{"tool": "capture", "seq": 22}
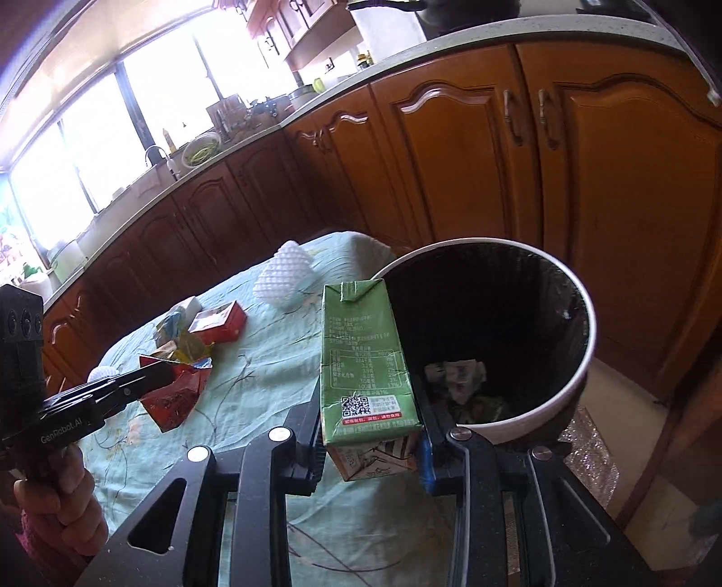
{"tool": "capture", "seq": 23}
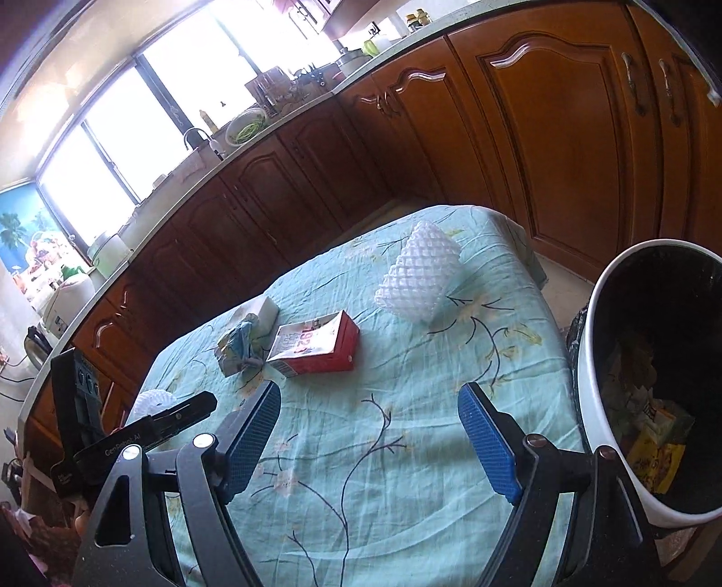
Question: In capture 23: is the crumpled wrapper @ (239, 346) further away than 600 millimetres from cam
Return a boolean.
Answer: False

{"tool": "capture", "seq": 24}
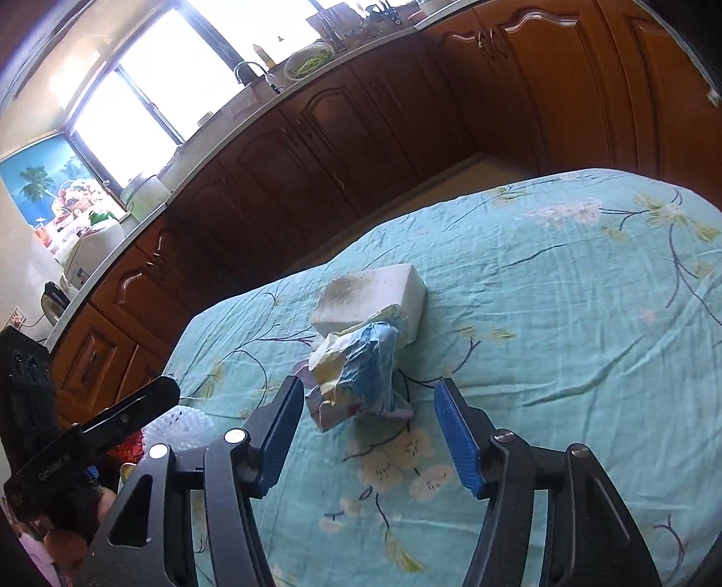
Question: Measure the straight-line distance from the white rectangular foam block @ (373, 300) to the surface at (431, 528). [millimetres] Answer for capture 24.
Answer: 142

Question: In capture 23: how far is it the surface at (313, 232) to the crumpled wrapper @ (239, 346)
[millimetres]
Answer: 1262

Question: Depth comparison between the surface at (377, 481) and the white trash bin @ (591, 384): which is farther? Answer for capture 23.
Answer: surface at (377, 481)

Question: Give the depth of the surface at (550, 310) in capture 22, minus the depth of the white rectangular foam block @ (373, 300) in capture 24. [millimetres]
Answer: 43

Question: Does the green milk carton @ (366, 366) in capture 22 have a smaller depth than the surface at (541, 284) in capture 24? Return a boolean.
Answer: True

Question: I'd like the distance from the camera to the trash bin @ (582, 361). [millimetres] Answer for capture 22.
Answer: 134

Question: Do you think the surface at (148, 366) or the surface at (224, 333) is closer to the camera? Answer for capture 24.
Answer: surface at (224, 333)

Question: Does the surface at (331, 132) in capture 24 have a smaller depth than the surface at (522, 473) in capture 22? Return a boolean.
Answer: False

